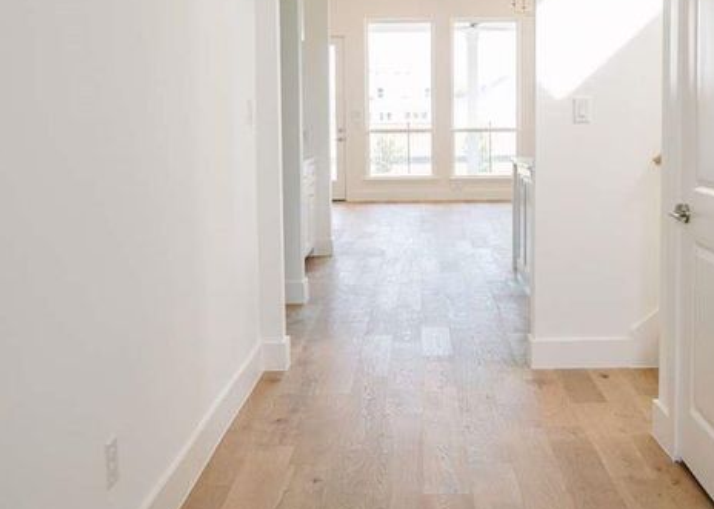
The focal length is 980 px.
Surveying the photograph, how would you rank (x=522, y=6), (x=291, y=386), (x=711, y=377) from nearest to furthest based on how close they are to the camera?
(x=711, y=377), (x=291, y=386), (x=522, y=6)

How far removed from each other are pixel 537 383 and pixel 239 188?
1.53 m

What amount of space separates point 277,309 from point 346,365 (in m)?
0.41

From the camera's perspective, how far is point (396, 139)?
12.8 metres

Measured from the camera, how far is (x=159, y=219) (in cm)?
277

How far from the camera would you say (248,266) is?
4213mm

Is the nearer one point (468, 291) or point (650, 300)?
point (650, 300)

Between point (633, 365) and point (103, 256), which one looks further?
point (633, 365)

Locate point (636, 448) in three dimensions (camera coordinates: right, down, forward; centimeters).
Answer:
(97, 67, 340)

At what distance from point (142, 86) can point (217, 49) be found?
101 cm

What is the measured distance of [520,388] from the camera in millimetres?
4193

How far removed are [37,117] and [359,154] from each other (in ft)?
35.9

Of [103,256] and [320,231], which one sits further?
[320,231]

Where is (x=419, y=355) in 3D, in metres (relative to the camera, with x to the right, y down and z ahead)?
(0.30, 0.49, 4.74)

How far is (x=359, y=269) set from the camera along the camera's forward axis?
7348 millimetres

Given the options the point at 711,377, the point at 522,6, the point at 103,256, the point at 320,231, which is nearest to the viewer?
the point at 103,256

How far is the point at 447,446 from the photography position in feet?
11.3

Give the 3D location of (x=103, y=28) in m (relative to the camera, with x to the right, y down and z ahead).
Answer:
(-0.58, -0.52, 2.25)

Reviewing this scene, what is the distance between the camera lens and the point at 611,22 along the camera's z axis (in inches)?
170

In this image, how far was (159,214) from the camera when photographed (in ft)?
9.10

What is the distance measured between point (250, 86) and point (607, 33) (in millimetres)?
1615

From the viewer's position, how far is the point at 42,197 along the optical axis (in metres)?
1.91

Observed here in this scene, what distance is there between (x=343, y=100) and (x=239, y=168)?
29.0ft
